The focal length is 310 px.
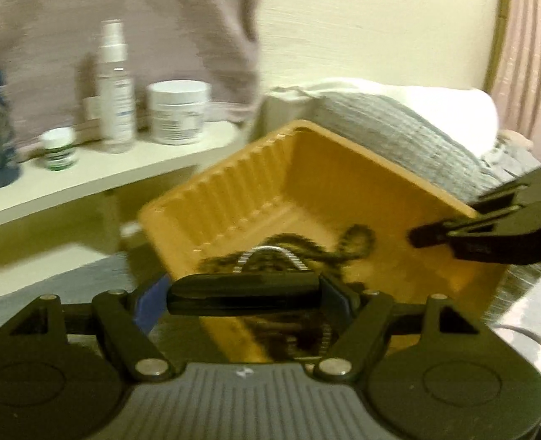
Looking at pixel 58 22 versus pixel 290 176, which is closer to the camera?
pixel 58 22

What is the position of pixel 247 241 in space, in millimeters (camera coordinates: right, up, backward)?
(-23, -21, -307)

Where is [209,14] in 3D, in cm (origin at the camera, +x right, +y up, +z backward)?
(-6.2, 22.4, -28.2)

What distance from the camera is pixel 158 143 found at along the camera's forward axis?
0.956 feet

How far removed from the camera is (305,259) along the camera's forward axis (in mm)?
275

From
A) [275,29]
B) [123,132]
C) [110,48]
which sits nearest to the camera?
[110,48]

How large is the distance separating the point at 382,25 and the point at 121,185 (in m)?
0.645

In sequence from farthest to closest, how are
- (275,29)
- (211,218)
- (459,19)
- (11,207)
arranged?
1. (459,19)
2. (275,29)
3. (211,218)
4. (11,207)

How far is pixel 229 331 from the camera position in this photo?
0.602 ft

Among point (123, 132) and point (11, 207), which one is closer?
point (11, 207)

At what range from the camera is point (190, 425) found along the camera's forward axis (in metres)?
0.045

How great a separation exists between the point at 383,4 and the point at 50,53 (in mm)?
648

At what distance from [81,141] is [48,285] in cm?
14.8

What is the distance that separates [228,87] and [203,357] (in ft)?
0.992

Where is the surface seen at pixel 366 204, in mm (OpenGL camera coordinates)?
(92, 14, -292)

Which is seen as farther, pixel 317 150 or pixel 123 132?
pixel 317 150

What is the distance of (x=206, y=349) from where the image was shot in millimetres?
220

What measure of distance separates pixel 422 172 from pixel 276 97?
0.247 meters

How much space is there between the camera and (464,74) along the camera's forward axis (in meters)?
1.119

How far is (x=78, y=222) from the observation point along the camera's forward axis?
0.318 meters

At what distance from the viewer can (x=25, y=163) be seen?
9.21 inches

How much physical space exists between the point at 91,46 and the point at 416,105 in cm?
51.8

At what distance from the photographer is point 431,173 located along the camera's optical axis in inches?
12.06
